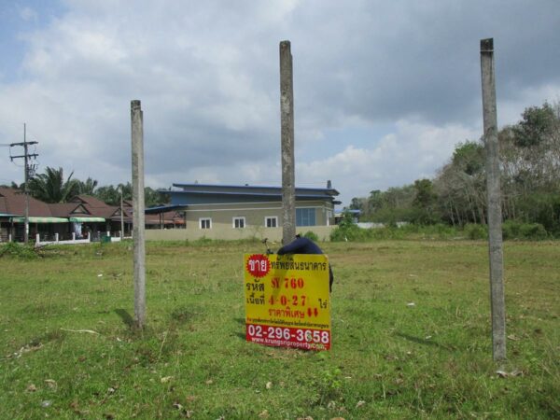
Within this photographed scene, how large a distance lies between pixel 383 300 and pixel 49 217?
47.8 metres

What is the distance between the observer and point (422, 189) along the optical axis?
54125mm

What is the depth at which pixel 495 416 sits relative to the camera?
3.51m

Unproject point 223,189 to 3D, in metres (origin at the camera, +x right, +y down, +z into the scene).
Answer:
(-4.84, -1.80, 39.25)

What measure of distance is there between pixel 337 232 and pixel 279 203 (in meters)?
6.84

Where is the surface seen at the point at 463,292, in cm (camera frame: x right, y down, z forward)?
(382, 172, 955)

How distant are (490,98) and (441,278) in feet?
26.3

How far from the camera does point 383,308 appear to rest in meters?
7.90

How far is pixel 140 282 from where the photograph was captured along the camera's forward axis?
6695 millimetres

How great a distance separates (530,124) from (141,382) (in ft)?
132

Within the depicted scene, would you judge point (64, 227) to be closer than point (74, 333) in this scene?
No

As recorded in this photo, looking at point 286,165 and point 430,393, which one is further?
point 286,165

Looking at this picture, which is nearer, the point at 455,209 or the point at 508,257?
the point at 508,257

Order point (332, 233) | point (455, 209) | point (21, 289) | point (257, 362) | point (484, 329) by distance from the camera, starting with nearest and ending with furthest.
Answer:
point (257, 362)
point (484, 329)
point (21, 289)
point (332, 233)
point (455, 209)

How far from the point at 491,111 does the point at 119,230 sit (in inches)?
2498

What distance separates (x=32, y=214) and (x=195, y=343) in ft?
153

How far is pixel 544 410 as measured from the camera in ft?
11.7

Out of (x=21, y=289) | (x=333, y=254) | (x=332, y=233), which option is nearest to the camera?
(x=21, y=289)

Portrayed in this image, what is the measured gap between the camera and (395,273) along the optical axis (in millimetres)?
13492

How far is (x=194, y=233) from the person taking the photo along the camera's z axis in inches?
1405

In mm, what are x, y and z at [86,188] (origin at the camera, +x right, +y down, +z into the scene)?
(-29787, -3373, 70500)

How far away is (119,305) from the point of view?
8.66m

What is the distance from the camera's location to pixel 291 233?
6.46m
